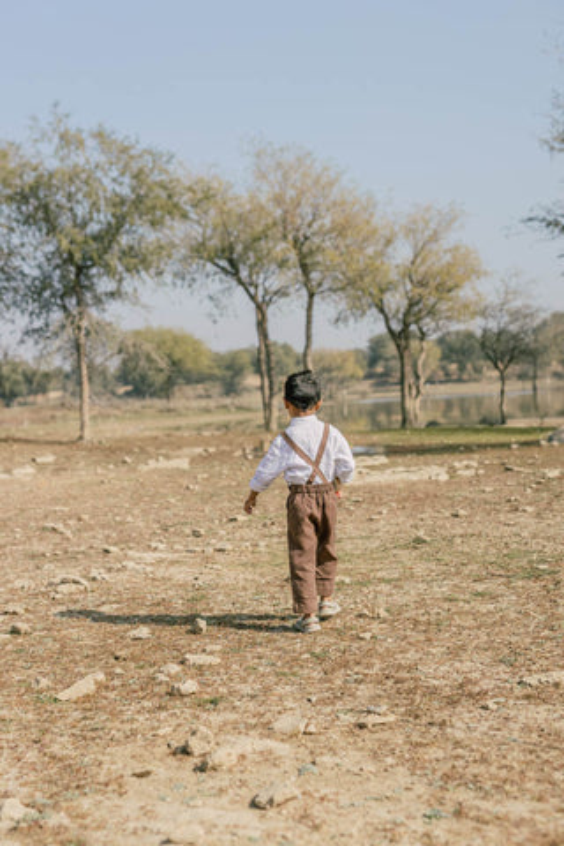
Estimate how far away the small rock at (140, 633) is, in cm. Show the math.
Edge pixels: (129, 635), (151, 631)
Actual size ≈ 15.8 cm
Size in pixels = √((151 - 129)² + (635 - 631)²) = 22 px
Focal length ≈ 740 px
Depth = focal length × actual size / size in pixels = 740 × 15.8 / 22 = 531.5 cm
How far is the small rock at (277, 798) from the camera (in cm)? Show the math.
Edge pixels: (249, 803), (298, 790)
Actual size ≈ 19.2 cm
Size in pixels = √((298 - 249)² + (803 - 790)²) = 51 px
Depth = focal length × actual size / size in pixels = 740 × 19.2 / 51 = 278.6 cm
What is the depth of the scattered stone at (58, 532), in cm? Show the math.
Edge pixels: (43, 525), (72, 535)
Actual size ≈ 39.8 cm
Size in pixels = √((72 - 43)² + (535 - 525)²) = 31 px
Depth = focal length × actual size / size in pixels = 740 × 39.8 / 31 = 950.1 cm
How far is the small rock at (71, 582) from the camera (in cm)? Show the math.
Edge pixels: (48, 583), (89, 587)
Actual size ≈ 37.1 cm
Size in pixels = √((89 - 48)² + (587 - 583)²) = 41 px
Depth = focal length × actual size / size in pixels = 740 × 37.1 / 41 = 669.6 cm
